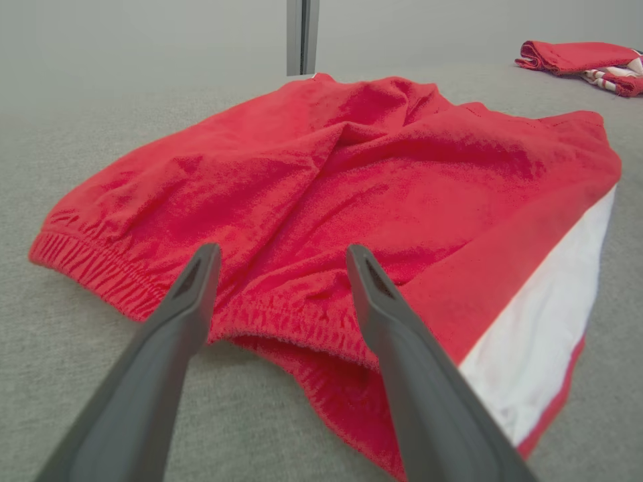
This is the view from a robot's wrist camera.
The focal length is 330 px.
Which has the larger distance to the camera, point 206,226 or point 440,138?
point 440,138
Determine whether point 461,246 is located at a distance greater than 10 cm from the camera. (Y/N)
Y
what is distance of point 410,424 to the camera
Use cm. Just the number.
6.4
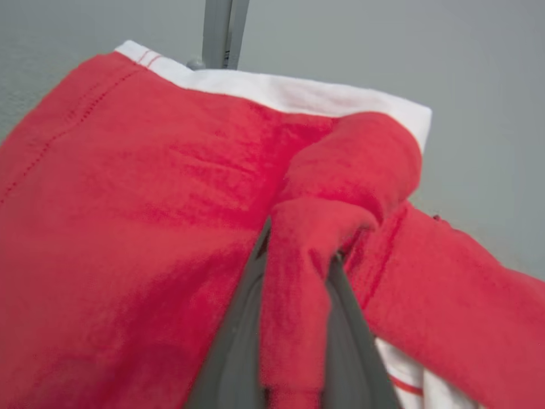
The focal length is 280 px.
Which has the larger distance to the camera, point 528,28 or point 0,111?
point 528,28
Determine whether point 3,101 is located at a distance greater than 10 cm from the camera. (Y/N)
Y
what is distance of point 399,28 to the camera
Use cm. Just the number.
35.6
